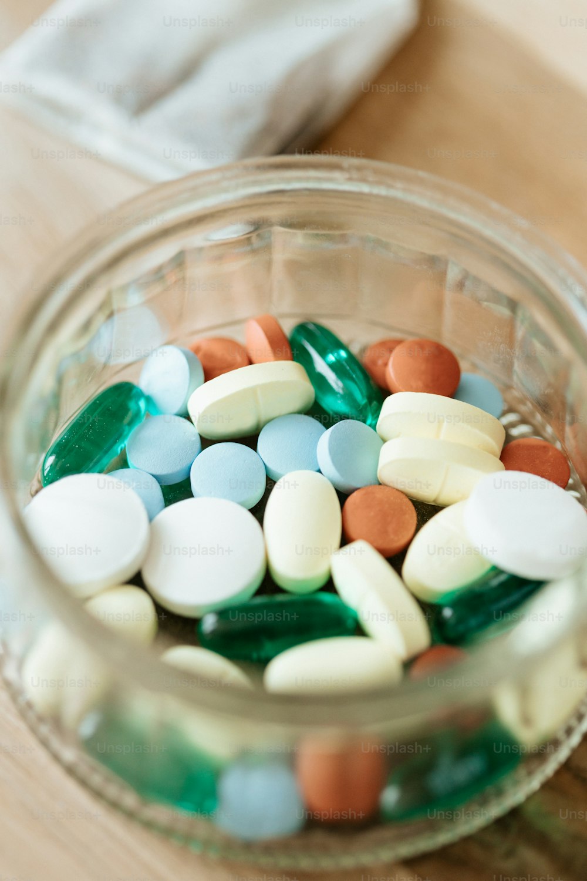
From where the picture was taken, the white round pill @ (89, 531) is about 6.6 inches away.
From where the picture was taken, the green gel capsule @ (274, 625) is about 6.5 inches away.
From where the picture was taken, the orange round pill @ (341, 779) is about 6.0 inches away.
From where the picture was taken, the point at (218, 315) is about 8.3 inches away.
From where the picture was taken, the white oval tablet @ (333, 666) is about 6.2 inches away.
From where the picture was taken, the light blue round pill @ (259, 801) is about 6.1 inches away.
